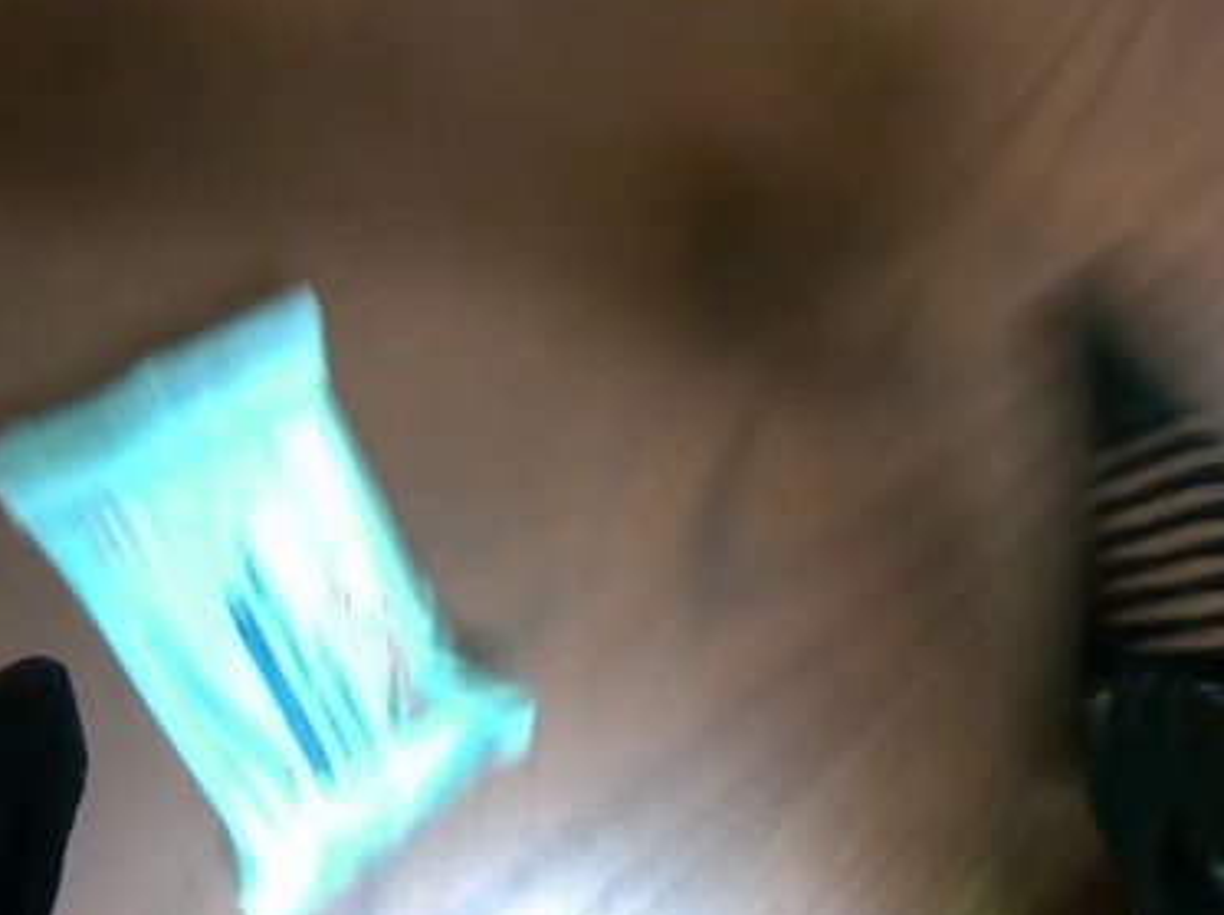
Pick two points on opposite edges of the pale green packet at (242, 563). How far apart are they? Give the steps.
Real size ≈ 14.3 cm
Edge pixels: (137, 367), (392, 841)
Apparent size = √((392 - 137)² + (841 - 367)²) = 538 px
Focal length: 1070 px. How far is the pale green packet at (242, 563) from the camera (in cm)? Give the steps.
Distance from the camera = focal length × real size / apparent size = 1070 × 14.3 / 538 = 28.4 cm
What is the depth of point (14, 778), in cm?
9.0
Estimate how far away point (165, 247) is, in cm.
28.6
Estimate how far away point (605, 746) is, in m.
0.302
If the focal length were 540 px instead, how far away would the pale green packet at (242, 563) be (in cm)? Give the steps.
Distance from the camera = focal length × real size / apparent size = 540 × 14.3 / 538 = 14.4 cm
